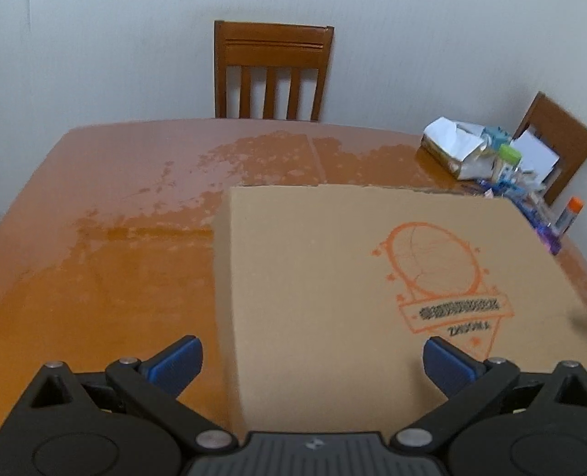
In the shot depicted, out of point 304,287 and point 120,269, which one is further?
point 120,269

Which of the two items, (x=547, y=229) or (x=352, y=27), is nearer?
(x=547, y=229)

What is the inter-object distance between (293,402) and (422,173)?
0.513 m

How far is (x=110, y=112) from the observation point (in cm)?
108.0

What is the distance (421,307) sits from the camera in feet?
0.651

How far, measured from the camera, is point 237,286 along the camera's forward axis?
7.63 inches

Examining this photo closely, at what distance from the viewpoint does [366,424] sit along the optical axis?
0.464 ft

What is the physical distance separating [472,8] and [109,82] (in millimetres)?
1347

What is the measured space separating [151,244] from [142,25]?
0.957 meters

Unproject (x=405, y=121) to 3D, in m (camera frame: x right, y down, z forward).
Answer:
(0.446, -0.478, 1.272)

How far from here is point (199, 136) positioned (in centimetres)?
55.7

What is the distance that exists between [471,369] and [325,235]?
0.152 m

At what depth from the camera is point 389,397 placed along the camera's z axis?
15.3cm

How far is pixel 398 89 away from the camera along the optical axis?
1.174 metres

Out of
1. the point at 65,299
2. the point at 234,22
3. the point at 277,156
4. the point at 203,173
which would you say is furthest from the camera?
the point at 234,22

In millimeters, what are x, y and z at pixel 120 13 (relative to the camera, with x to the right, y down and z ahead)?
(-583, -753, 842)

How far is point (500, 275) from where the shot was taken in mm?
230

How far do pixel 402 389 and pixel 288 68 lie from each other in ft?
3.653

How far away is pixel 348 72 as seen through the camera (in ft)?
3.675

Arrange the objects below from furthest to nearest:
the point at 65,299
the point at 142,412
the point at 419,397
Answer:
the point at 65,299
the point at 419,397
the point at 142,412

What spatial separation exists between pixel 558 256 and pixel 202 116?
115.9 centimetres

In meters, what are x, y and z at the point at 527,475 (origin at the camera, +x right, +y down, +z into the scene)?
(0.040, 0.041, 0.038)
